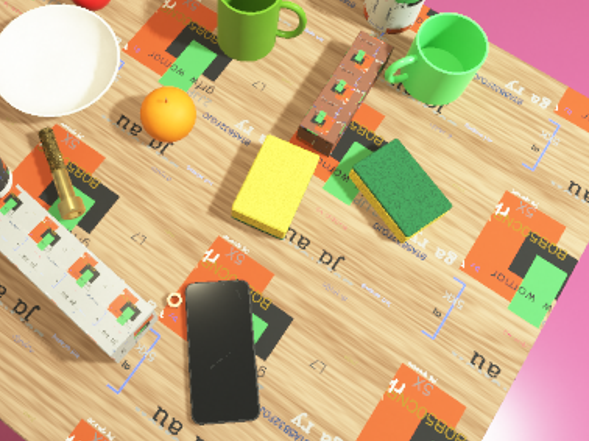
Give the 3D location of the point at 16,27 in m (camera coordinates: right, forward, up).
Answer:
(-0.368, 0.864, 0.256)

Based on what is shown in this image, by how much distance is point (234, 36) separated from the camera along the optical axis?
86.8 centimetres

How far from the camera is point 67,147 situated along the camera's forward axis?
2.811ft

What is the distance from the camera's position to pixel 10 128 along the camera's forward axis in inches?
33.70

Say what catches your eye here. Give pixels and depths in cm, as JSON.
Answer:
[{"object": "bolt", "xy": [61, 176], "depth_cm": 81.8}]

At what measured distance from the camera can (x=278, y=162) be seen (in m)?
0.841

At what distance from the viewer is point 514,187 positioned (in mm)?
905

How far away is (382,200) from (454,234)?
0.105 m

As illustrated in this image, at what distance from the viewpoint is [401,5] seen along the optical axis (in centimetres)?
89.0

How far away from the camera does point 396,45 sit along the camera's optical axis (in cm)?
95.3

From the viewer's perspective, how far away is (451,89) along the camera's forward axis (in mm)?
891

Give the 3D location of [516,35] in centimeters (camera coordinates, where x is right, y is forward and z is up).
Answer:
(66.2, 210.3, 55.9)

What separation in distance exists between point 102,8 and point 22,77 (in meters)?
0.145
